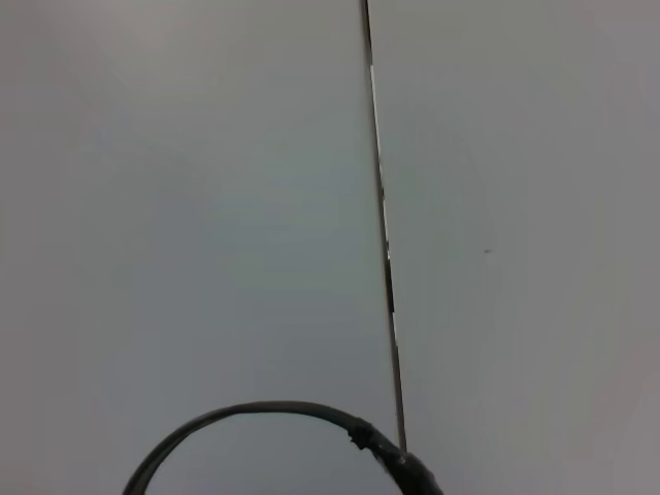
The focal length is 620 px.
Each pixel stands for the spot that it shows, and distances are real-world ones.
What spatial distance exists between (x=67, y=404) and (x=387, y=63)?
385 mm

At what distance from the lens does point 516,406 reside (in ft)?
1.480

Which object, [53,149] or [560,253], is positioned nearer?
[560,253]

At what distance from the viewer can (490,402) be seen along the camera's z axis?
0.455m

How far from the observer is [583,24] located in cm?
45.2

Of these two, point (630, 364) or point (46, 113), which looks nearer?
point (630, 364)

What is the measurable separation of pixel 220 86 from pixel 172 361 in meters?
0.227

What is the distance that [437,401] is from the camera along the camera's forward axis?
0.463 m

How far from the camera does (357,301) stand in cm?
47.9

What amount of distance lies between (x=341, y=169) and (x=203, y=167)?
0.115 metres

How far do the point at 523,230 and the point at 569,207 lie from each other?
3.5cm

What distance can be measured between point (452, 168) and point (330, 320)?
0.485ft

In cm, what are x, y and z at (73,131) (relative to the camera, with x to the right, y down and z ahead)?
(-22.4, -10.0, 53.6)

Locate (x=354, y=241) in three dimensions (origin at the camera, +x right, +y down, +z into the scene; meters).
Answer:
(0.013, -0.006, 0.481)

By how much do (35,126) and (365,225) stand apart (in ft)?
0.990

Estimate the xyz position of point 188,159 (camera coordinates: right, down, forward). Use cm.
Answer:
(-12.2, -7.4, 51.3)

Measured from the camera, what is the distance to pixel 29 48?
0.547 meters

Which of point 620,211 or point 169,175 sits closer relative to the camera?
point 620,211

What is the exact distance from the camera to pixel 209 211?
0.508 meters

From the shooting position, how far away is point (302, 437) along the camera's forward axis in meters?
0.485

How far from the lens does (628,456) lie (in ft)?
1.418
